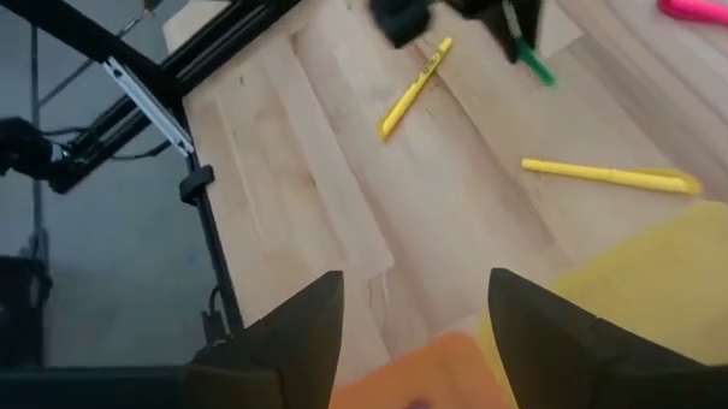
- If a sideways scanning beam hits the yellow marker near x=400, y=107 after the pink marker near x=717, y=17, is it travelling toward the left or right?
= left
- Sweeping a vertical line from the image's left edge toward its right, would it reach the yellow marker near x=400, y=107 before the pink marker near x=717, y=17?
= yes
- Rotating the picture 90 degrees counterclockwise, which would sit farther right, the pink marker near x=717, y=17 or the yellow marker near x=400, y=107?
= the yellow marker
